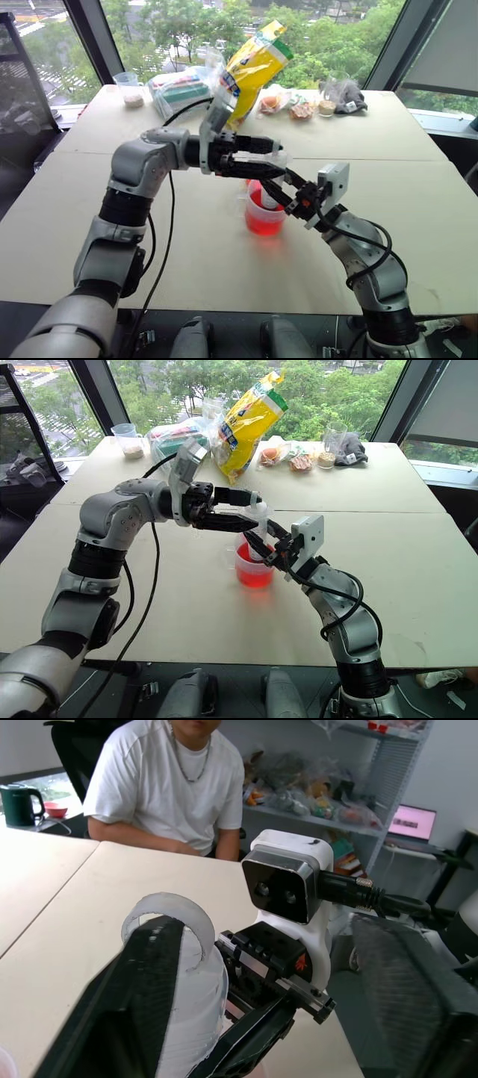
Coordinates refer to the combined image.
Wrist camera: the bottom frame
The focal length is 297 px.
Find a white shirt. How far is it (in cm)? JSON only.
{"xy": [168, 780], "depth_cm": 87.9}
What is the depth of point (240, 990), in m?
0.177
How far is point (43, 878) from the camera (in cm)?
46.5
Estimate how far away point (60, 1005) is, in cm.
28.9
